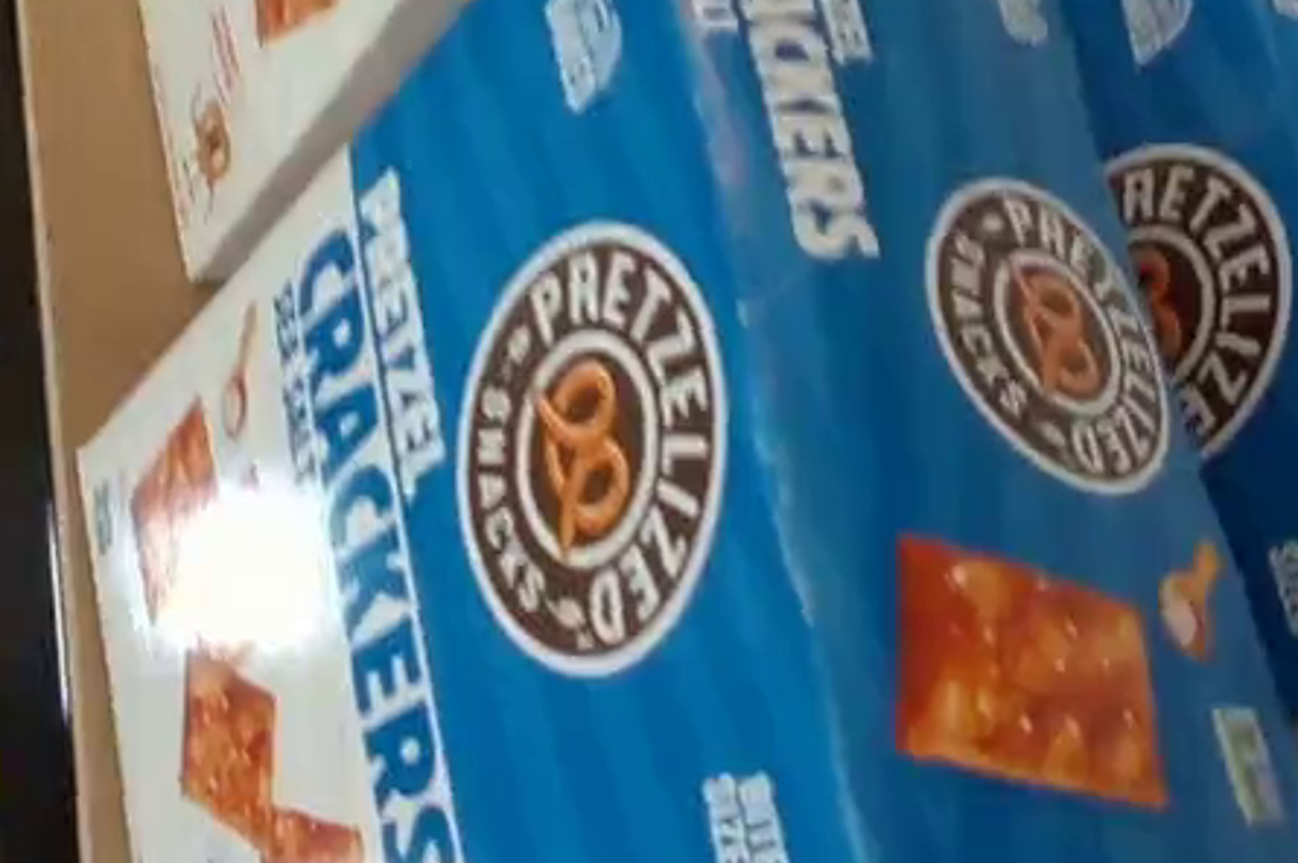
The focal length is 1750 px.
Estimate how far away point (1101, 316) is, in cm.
21.9
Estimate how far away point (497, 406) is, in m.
0.237
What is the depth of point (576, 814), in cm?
21.8
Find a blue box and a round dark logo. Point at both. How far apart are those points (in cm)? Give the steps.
Blue box: pixel (660, 543), depth ≈ 20.7 cm
Round dark logo: pixel (593, 403), depth ≈ 22.0 cm
Gap across the image ≈ 1.9 cm
Depth gap = 22.0 - 20.7 = 1.3 cm
Straight-line distance = sqrt(gap across the image^2 + depth gap^2) = sqrt(1.9^2 + 1.3^2) = 2.3 cm
